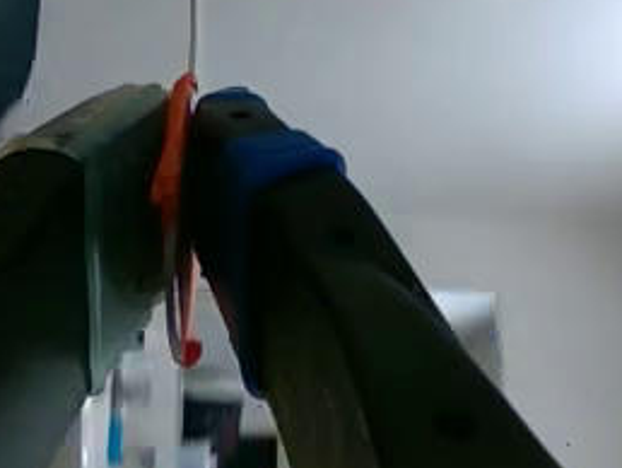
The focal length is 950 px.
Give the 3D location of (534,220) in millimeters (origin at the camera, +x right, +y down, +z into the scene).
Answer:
(622, -42, 2690)

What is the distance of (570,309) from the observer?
8.656 ft

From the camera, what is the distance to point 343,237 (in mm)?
95

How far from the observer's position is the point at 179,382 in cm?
256.8

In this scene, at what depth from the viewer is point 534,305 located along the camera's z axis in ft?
8.647

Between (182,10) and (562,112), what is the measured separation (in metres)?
0.876

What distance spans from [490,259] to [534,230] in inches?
6.01

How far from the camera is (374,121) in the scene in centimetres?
206.1

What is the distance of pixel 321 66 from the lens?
182.7 centimetres

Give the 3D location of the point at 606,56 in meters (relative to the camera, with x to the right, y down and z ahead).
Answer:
(0.568, -0.341, 1.806)

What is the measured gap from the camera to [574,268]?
267.0 centimetres

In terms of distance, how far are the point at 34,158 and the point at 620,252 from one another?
2741 mm

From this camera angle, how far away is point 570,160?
227.9cm

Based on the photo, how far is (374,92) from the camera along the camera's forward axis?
193.2cm

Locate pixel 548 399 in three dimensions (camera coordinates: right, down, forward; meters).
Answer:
(0.618, 0.424, 2.576)

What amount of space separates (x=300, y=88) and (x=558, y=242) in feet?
3.573

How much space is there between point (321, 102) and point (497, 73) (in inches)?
14.51
